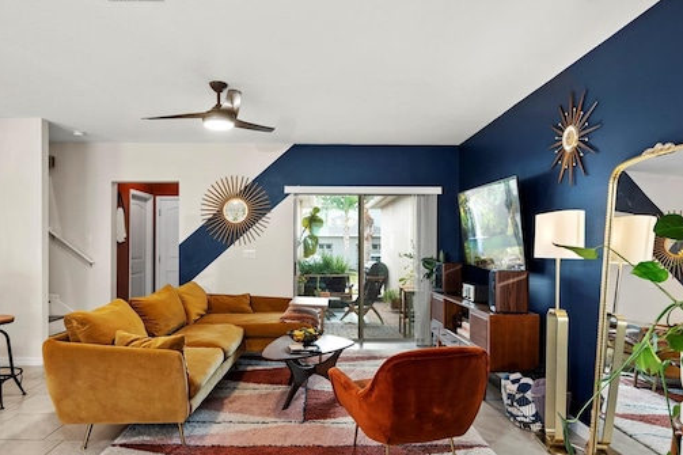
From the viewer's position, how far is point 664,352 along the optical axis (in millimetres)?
2320

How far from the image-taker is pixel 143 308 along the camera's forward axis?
390cm

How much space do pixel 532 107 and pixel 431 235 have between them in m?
2.37

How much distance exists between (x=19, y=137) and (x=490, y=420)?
541cm

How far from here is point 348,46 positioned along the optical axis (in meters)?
2.97

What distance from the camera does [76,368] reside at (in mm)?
2674

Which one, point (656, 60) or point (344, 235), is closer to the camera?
point (656, 60)

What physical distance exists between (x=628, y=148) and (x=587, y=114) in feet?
1.61

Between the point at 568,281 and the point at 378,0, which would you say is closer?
the point at 378,0

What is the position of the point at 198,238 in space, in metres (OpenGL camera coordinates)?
(-1.90, -0.15, -5.77)

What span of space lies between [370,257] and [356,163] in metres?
1.28

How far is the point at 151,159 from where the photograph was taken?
18.9 feet

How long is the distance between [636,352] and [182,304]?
4.24 meters

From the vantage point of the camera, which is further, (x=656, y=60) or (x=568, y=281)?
(x=568, y=281)

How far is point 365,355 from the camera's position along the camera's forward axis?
5329 millimetres

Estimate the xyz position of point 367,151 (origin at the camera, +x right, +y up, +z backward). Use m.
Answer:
(0.33, 1.01, -5.92)

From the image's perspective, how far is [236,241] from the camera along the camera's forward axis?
5802 mm

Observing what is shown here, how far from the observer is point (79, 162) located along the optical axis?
5.70 m

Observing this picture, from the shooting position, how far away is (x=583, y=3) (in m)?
2.46

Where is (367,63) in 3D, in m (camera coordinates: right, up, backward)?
(0.18, 1.18, -3.24)

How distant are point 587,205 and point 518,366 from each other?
4.51ft

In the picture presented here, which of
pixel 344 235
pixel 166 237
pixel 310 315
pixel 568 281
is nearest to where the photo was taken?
pixel 568 281

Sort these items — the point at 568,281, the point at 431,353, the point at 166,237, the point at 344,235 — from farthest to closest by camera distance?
the point at 166,237 → the point at 344,235 → the point at 568,281 → the point at 431,353
